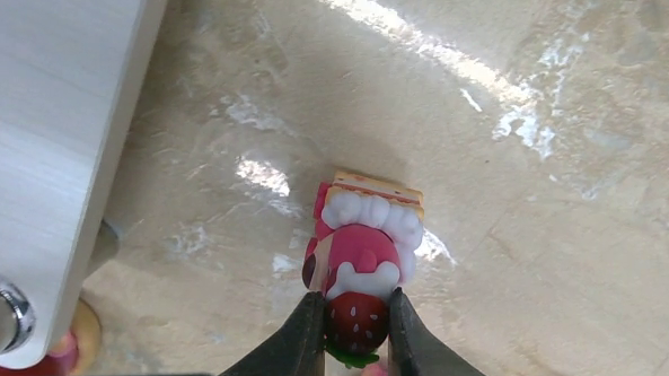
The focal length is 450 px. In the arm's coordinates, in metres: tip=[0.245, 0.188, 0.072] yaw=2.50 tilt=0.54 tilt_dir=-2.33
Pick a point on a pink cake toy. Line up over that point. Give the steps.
Pink cake toy: pixel (368, 236)
Going straight down, the gripper lands at: (356, 301)
Error right in the picture ≈ 0.004 m
Error up in the picture ≈ 0.021 m
Picture right, in the arm's axes = (cos(yaw), sin(yaw)) = (cos(2.50), sin(2.50)) = (-0.801, 0.598)
Picture up, in the arm's axes = (-sin(yaw), cos(yaw)) = (-0.598, -0.801)
Move = error right × picture right + error up × picture up = 0.004 × (-0.801, 0.598) + 0.021 × (-0.598, -0.801) = (-0.016, -0.014) m
Target = tip + move = (0.245, 0.188) + (-0.016, -0.014) = (0.229, 0.174) m
Distance to move = √((-0.016)² + (-0.014)²) = 0.021 m
Lined up already (within 0.02 m)? 0.021 ≥ 0.02, so no
